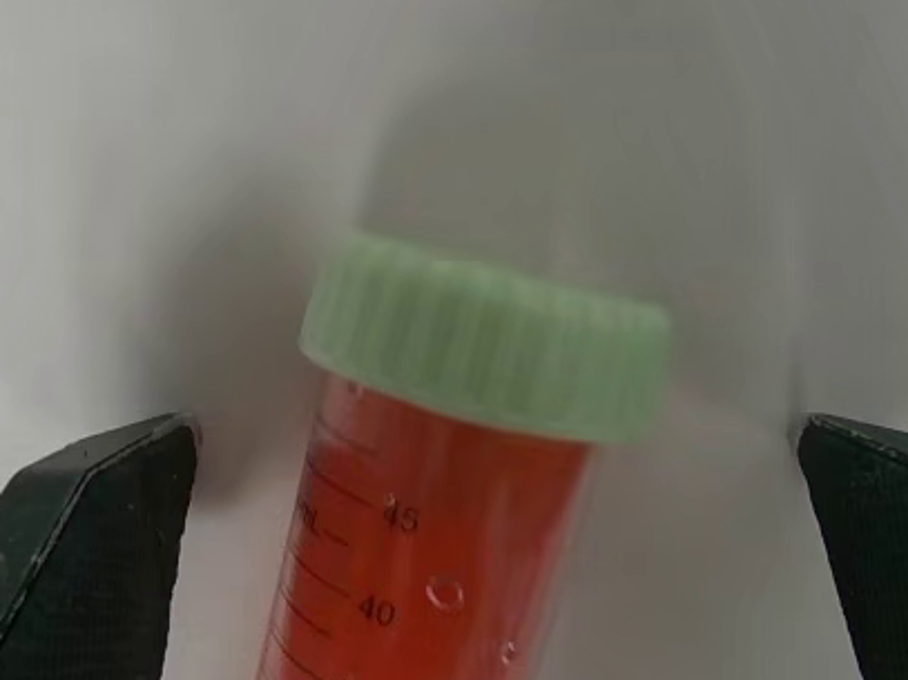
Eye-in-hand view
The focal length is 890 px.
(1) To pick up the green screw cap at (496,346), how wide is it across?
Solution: About 1.5 cm
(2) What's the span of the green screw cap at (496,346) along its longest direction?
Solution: About 3.9 cm
